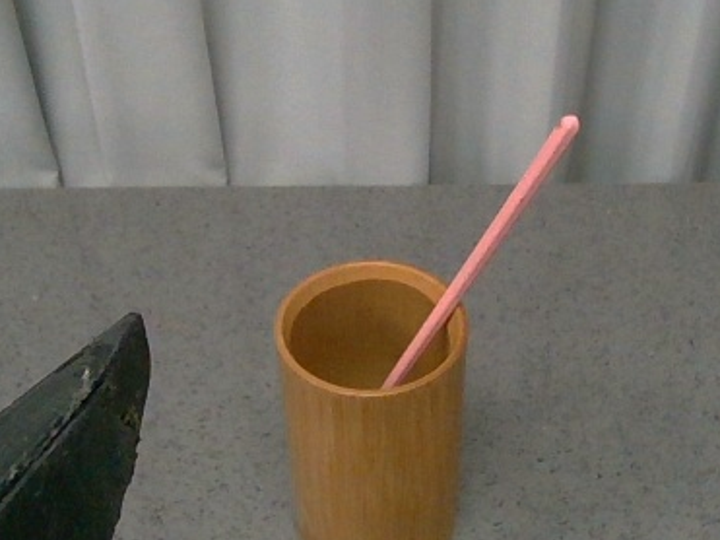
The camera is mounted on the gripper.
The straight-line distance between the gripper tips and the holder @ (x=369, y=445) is 8.8 inches.
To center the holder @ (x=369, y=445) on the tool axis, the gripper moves 0.6 inches left and 7.1 inches down.
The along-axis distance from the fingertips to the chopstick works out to 6.9 inches.
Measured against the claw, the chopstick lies right.
